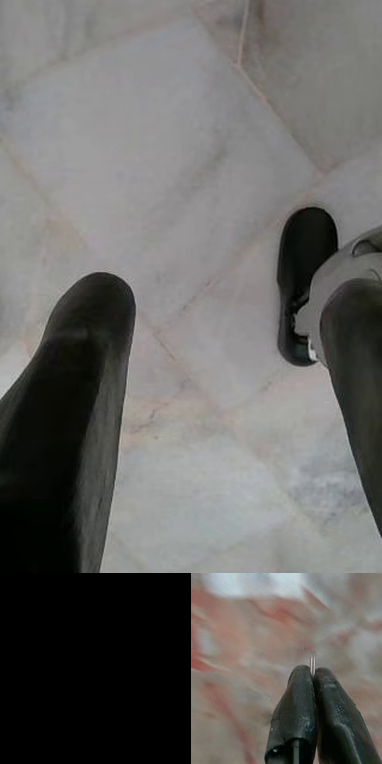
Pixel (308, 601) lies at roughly 0.20 m from the camera.
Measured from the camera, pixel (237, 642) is 0.21 m away.
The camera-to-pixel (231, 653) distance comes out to 0.21 m.
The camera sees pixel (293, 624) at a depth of 0.21 m.
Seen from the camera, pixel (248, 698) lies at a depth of 0.26 m.
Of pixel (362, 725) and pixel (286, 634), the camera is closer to pixel (362, 725).
